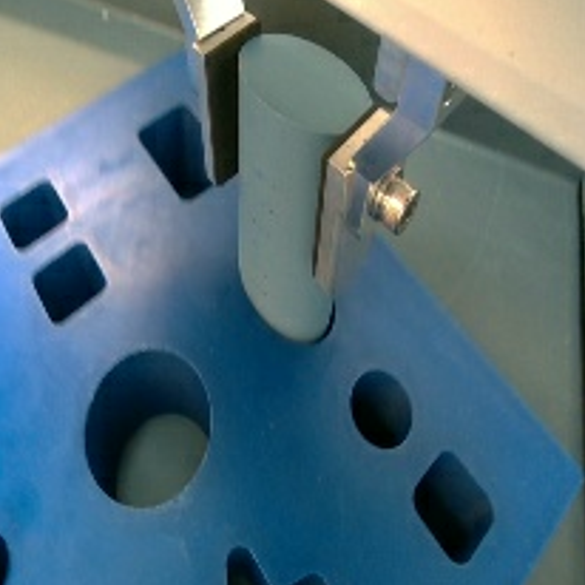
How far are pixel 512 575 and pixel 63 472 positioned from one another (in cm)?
14.0

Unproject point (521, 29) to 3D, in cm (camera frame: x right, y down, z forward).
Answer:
(3.2, -2.8, 6.4)

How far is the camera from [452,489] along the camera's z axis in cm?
16.0

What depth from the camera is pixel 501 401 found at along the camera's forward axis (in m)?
0.162

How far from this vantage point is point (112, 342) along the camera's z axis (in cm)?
15.1

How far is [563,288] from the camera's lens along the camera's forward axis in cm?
25.9

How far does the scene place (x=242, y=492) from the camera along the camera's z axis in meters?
0.137

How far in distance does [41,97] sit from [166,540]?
0.246 metres

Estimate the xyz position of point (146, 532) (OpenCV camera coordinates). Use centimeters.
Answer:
(-4.3, 5.3, 12.7)

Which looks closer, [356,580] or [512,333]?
[356,580]

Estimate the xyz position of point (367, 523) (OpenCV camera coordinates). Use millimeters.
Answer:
(23, 54, 138)

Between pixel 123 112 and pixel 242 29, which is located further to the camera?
pixel 123 112

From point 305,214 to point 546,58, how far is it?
73 mm

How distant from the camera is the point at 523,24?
0.210 ft

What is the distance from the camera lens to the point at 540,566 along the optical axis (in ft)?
0.639

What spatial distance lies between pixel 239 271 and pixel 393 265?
2.40 inches

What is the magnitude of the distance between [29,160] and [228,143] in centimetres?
10.3

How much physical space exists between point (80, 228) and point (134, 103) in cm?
6.8

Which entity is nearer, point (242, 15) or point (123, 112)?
point (242, 15)

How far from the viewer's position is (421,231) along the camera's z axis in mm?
265

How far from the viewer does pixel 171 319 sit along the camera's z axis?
158mm

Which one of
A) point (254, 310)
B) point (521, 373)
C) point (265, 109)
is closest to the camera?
point (265, 109)

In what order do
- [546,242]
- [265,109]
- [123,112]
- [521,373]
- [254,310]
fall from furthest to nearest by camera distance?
[546,242] > [521,373] > [123,112] > [254,310] > [265,109]
